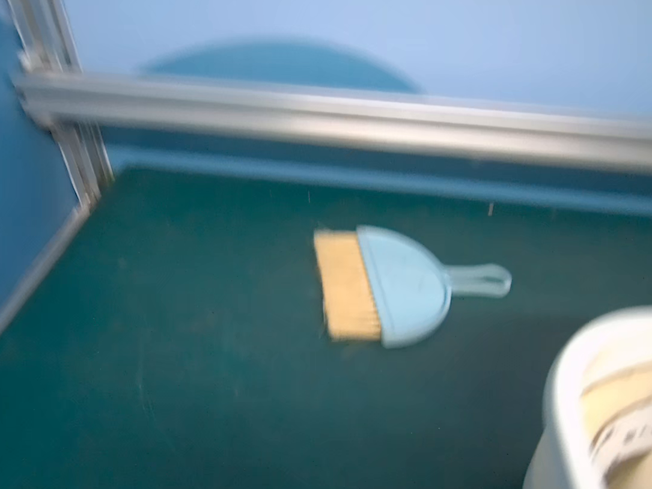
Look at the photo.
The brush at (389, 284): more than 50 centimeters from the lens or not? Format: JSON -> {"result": false}
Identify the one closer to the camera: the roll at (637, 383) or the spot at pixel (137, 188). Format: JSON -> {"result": "roll at (637, 383)"}
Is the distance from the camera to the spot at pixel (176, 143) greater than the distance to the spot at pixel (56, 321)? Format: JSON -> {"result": true}
